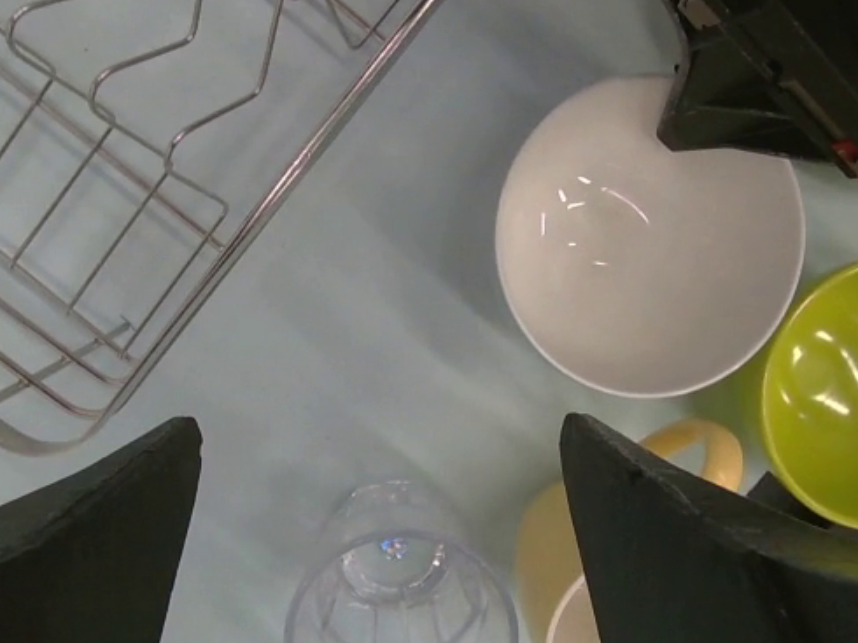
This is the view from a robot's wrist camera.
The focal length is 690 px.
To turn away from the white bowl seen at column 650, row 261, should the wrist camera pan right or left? left
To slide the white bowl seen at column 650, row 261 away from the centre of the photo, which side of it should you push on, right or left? left
